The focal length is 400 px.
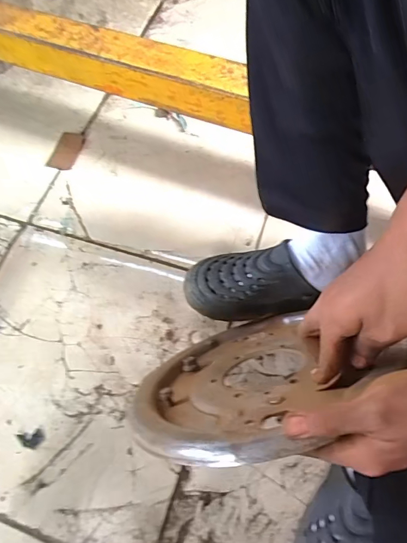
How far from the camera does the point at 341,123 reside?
1.390 feet

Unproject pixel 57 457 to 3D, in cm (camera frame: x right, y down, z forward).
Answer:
(-19.1, 24.3, 51.9)

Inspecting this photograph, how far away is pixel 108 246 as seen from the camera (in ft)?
2.167

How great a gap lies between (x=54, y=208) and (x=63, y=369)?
0.942 ft

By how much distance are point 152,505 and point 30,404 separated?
0.213m

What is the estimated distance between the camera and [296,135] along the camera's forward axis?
1.478ft

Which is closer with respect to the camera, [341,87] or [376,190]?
[341,87]

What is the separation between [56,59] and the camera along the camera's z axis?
0.654 m

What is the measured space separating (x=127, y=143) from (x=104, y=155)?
51 mm

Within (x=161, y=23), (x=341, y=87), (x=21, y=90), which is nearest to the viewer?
(x=341, y=87)

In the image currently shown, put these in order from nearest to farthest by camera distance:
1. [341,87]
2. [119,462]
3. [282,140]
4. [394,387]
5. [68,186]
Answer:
[394,387] < [341,87] < [282,140] < [119,462] < [68,186]

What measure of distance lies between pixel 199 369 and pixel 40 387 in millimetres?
236

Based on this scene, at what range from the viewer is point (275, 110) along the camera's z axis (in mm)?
446

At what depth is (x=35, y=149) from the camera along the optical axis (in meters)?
0.735

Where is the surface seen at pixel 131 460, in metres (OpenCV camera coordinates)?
(-0.094, 0.247, 0.518)

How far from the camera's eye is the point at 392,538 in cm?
36.6

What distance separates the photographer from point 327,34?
0.353 metres

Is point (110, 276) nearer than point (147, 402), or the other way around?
point (147, 402)

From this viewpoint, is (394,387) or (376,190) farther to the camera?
(376,190)

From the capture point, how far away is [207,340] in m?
0.552

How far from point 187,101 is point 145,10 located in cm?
46.2

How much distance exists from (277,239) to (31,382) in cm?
43.1

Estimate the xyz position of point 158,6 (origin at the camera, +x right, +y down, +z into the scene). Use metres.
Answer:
(-0.104, -0.609, 0.909)
